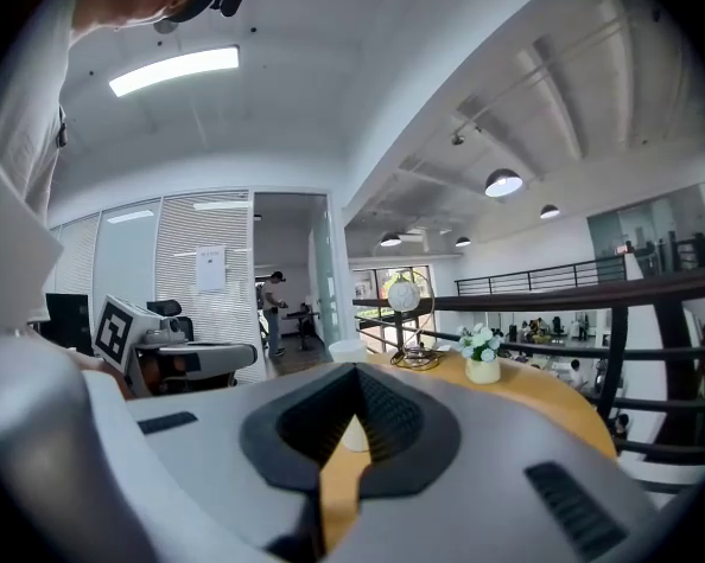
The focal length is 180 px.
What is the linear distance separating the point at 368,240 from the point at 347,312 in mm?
3332

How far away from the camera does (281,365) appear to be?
8.127ft

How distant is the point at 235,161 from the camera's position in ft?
5.122

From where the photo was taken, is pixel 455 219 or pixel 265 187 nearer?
pixel 265 187

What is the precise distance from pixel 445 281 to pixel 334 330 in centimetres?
504.9

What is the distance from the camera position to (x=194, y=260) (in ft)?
4.580

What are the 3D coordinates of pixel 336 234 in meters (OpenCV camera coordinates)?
(-0.175, -0.516, 1.888)

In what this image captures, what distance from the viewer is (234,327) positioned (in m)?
1.494

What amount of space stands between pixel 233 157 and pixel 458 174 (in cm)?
400.8

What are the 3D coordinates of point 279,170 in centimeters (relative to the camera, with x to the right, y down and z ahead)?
(-82.6, -125.0, 172.3)

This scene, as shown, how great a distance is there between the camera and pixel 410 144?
1.013 meters

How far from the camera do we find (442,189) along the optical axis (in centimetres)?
356.7

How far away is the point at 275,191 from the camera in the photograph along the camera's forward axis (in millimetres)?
1697

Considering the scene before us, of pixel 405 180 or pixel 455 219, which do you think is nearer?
pixel 405 180

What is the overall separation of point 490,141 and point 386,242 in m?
2.807

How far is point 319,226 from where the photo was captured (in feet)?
7.373

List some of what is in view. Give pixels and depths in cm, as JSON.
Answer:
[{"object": "vase", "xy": [347, 350], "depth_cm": 31.4}]

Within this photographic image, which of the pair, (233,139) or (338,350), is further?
(233,139)
